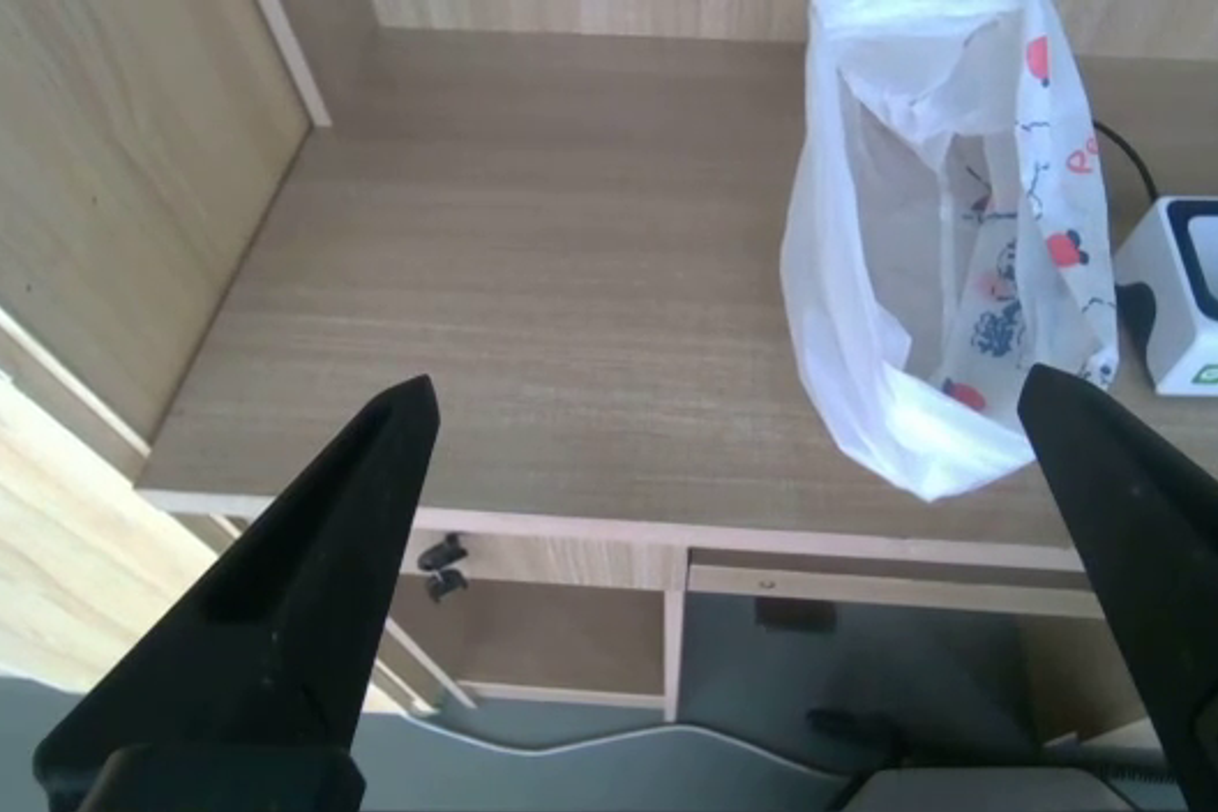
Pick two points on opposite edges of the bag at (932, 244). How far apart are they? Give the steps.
Real span: about 19.6 cm
Edge pixels: (782, 259), (1105, 227)
Span in the image = sqrt((1105 - 782)^2 + (259 - 227)^2) = 325 px
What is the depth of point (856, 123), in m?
0.58
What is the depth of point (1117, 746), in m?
0.92
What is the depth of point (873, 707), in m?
1.07
